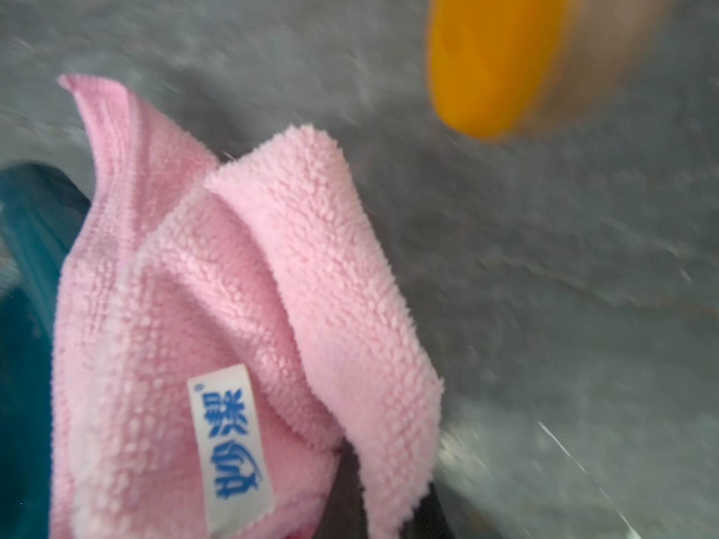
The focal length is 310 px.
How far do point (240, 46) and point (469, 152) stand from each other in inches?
4.25

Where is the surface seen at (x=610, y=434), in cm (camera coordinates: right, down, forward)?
(9.9, 6.1, 11.5)

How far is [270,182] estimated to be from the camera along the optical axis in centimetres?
7.4

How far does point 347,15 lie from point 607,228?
0.431 feet

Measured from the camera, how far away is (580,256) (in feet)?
0.38

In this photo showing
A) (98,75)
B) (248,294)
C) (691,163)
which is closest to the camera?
(248,294)

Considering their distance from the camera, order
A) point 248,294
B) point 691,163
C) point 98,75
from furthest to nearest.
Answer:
point 98,75 > point 691,163 > point 248,294

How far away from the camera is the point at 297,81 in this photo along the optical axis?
13.4 cm

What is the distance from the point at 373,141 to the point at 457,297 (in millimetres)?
69

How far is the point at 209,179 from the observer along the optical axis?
7.9 cm

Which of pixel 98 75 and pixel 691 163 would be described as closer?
pixel 691 163

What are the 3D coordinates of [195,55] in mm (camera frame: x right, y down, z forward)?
(-72, -89, 143)

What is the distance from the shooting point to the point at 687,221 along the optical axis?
0.348 feet

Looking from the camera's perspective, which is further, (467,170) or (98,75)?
(98,75)

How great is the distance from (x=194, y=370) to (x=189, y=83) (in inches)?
5.07

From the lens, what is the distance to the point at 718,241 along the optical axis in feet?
0.34

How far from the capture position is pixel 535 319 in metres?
0.12

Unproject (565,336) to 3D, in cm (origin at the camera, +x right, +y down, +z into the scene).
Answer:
(8.2, 2.5, 11.7)

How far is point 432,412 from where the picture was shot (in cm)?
6.4

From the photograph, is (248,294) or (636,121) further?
(636,121)

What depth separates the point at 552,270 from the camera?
0.12 meters

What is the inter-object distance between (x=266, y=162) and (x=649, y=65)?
5.57 inches
